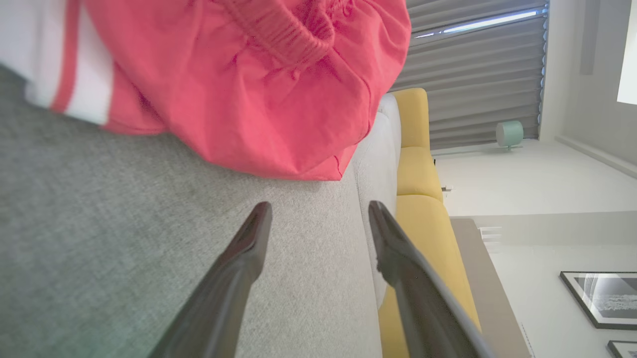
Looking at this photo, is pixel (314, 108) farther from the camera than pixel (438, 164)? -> no
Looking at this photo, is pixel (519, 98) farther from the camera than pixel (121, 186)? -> yes
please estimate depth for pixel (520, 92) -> about 2.96 metres
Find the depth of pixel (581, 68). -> about 2.52 metres
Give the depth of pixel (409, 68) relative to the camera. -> about 3.18 metres
